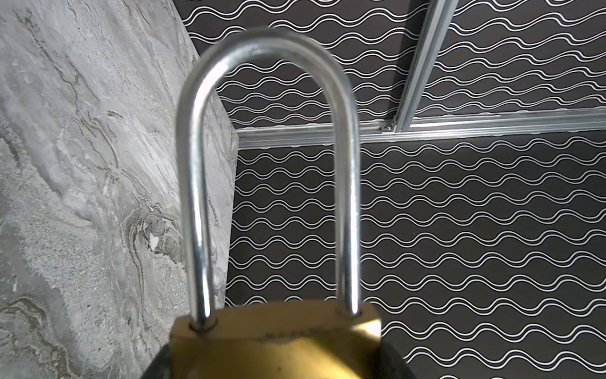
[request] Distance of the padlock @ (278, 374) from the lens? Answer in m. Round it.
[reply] 0.09
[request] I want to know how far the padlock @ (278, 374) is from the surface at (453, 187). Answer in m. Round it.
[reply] 0.74
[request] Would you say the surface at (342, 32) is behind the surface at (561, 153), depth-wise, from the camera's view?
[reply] No.
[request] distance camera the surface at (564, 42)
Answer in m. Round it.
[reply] 0.58
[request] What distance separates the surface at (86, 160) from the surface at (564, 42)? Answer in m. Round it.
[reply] 0.75
